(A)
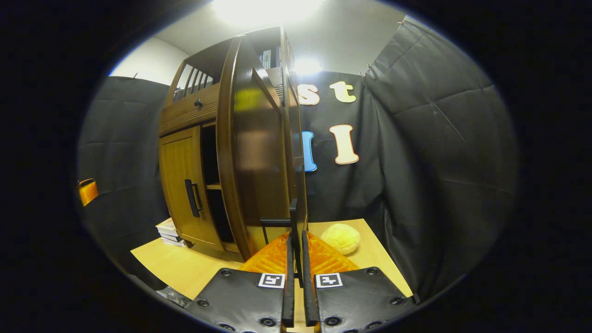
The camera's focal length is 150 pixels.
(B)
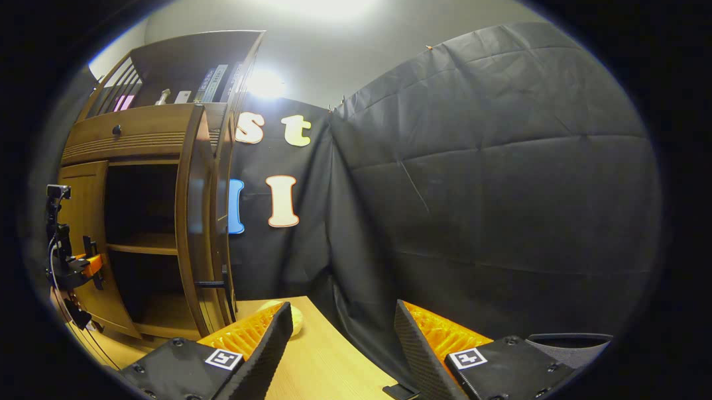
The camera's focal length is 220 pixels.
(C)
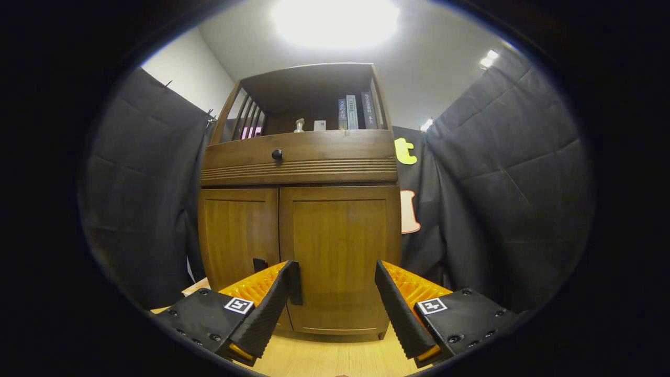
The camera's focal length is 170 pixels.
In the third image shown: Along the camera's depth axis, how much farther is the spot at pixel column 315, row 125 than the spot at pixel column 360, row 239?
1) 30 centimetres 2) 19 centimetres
1
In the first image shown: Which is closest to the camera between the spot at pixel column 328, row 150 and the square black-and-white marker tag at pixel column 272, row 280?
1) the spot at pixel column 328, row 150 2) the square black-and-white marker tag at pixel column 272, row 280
2
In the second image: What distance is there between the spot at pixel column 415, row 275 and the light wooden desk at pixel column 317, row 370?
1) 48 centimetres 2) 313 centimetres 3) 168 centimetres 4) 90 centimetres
1
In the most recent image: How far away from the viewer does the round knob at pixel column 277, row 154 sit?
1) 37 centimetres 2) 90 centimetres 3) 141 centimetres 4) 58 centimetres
1
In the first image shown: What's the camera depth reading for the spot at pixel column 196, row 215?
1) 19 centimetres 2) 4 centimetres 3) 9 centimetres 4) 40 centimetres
4
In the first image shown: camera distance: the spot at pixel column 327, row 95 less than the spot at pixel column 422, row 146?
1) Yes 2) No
2
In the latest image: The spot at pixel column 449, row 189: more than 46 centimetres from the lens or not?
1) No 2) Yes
2
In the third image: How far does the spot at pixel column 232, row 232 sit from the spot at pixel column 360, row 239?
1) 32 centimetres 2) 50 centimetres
1
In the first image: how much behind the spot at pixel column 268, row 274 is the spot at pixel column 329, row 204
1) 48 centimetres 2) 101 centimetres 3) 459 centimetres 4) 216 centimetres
2
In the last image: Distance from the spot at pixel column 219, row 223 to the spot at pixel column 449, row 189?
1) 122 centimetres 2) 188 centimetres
1
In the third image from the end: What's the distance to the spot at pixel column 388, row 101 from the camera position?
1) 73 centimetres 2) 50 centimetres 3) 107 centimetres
1
